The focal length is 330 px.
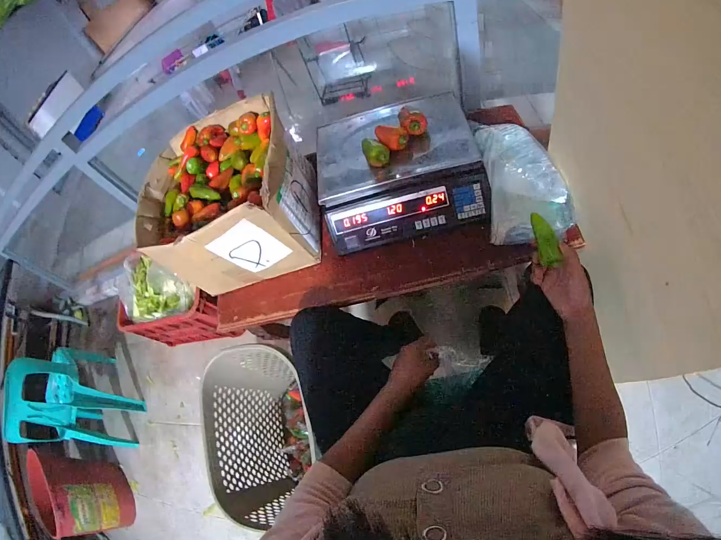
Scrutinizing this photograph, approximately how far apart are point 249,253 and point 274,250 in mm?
53

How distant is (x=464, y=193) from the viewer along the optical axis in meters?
0.630

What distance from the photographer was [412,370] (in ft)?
1.716

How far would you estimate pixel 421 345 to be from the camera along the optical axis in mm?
570

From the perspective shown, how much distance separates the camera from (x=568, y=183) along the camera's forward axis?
591 millimetres

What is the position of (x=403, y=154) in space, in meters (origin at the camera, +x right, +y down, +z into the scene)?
(0.087, -0.244, 0.668)

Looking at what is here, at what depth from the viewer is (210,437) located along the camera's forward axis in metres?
0.702

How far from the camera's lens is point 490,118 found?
0.696 metres

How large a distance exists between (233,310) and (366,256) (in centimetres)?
35.4

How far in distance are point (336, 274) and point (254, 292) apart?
0.208 metres

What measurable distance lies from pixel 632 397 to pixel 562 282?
73.1 cm

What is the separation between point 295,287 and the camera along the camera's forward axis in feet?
2.346

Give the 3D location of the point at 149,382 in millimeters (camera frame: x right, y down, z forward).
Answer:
(-1040, 543, 1312)

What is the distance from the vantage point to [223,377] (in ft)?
2.615

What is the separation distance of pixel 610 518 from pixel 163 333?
1407mm

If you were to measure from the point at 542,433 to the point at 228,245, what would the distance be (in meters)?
0.581

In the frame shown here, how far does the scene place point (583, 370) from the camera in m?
0.383

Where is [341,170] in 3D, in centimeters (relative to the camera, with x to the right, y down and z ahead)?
(-4.3, -21.4, 69.2)
